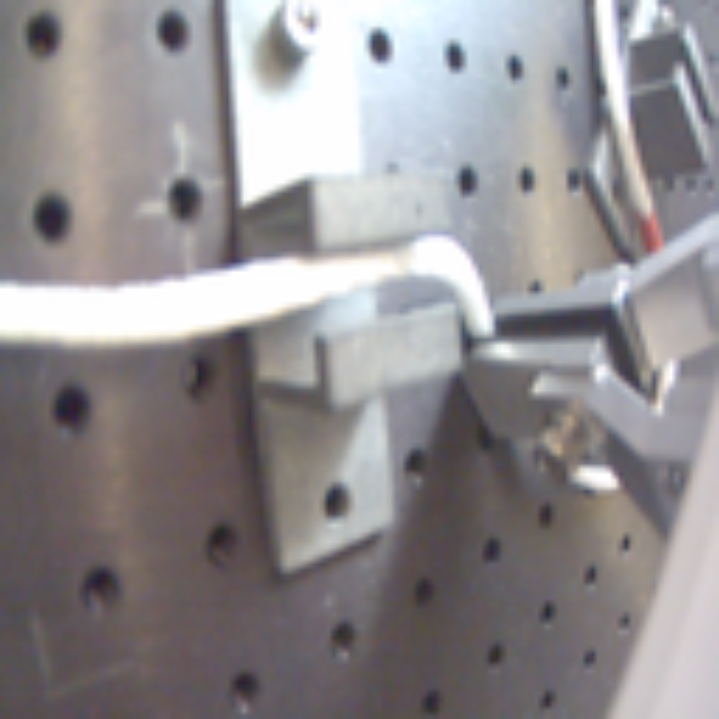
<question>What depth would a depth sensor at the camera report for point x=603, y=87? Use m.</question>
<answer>0.188 m</answer>
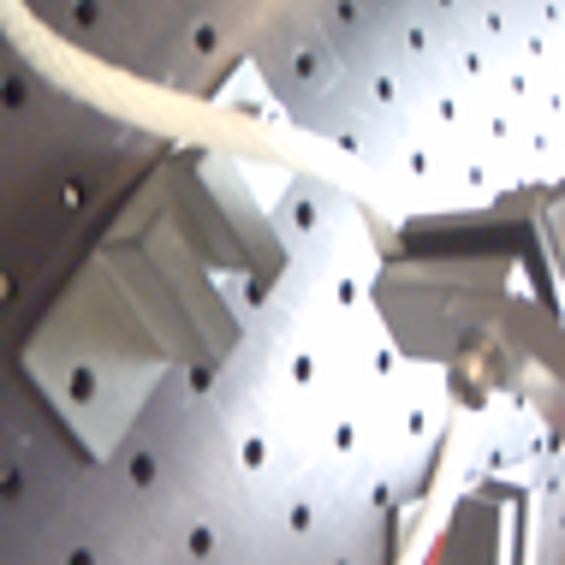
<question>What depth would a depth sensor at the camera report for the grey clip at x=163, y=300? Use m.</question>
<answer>0.136 m</answer>
